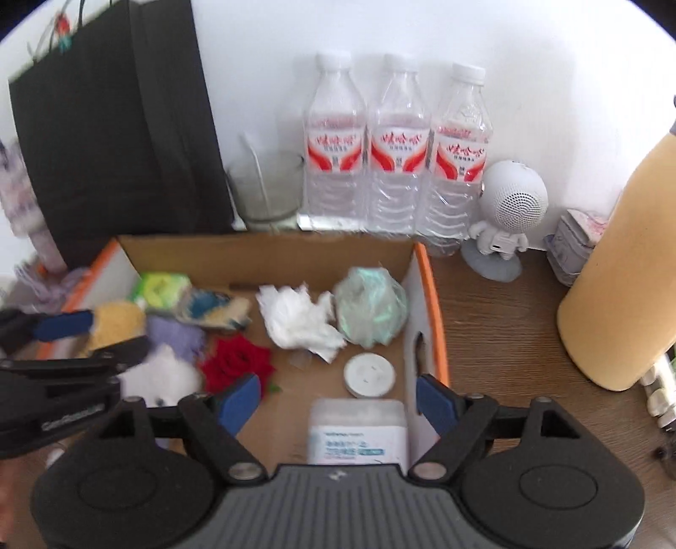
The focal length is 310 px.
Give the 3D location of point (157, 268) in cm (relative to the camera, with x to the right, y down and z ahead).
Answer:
(-20.9, -4.0, 31.5)

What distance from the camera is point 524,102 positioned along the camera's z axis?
0.248 meters

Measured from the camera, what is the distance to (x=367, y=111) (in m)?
0.259

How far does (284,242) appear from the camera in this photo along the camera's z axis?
0.918ft

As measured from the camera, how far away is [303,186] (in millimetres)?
322

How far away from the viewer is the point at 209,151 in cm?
30.9

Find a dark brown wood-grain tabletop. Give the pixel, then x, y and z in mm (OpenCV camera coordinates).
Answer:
[498,321], at (168, 19, 303)

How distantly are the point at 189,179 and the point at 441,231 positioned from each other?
28.0 centimetres

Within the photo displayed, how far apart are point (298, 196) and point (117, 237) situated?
219 mm

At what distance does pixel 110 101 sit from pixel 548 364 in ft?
1.610

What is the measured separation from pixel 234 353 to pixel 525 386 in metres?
0.262

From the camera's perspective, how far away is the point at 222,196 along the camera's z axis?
0.361 metres

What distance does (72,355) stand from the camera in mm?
219

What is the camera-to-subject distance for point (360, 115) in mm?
259

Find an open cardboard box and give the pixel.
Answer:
(271, 254)

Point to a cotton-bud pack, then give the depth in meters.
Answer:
[358,431], 0.187 meters

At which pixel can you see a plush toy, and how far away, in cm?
(123, 321), 24.1 cm

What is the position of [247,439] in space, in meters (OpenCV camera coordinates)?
(-0.073, 0.107, 0.225)

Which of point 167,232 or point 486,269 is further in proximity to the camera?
point 486,269

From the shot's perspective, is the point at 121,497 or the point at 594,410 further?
the point at 594,410

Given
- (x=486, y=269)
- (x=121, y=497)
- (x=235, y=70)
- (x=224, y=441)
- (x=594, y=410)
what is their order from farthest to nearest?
(x=486, y=269), (x=235, y=70), (x=594, y=410), (x=224, y=441), (x=121, y=497)

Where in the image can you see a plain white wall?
[527,51]
